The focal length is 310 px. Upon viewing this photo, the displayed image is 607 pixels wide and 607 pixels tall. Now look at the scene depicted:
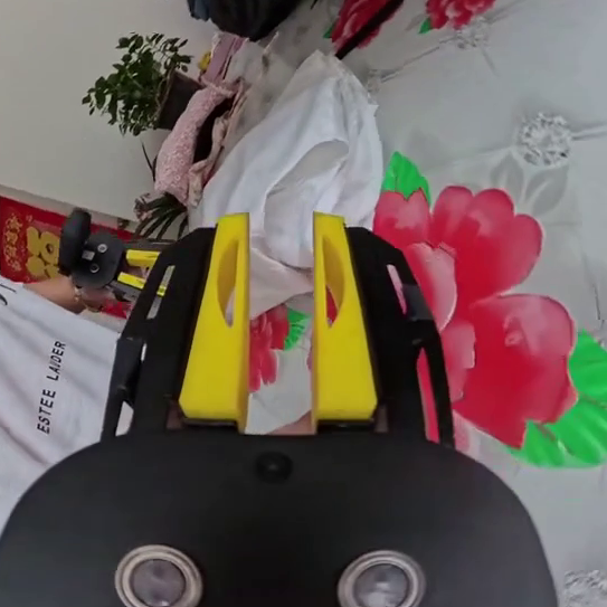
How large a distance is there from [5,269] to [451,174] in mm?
3178

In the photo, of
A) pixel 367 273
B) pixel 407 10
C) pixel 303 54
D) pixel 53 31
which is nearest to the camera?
pixel 367 273

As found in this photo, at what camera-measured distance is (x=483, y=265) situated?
0.196m

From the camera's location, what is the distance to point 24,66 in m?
0.960

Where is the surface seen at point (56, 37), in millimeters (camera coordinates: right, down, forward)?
(-1378, -1407, 941)

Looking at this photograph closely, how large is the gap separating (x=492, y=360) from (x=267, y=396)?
27.8cm

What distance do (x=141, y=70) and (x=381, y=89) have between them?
124.5 cm

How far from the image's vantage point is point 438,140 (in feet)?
0.750

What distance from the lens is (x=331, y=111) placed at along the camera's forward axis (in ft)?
0.997

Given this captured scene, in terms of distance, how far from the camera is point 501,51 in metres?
0.170

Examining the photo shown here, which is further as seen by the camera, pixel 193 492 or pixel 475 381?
pixel 475 381

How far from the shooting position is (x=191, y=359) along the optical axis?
0.237 feet

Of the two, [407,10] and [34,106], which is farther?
[34,106]

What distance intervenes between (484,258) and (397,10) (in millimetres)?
325

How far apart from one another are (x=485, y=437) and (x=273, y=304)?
27.9cm

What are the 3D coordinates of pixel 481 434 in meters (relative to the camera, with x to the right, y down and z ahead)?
(0.111, 0.087, 0.179)

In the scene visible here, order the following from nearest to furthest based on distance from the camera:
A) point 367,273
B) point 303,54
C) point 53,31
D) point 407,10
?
1. point 367,273
2. point 407,10
3. point 303,54
4. point 53,31

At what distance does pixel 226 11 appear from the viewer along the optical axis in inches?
20.70

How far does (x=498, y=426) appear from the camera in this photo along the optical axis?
0.561ft

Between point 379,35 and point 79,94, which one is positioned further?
point 79,94

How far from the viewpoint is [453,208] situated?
0.714 feet

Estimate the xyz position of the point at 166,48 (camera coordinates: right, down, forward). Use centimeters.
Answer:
(-53.3, -98.5, 87.4)

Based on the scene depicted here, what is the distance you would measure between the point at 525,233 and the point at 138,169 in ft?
6.790
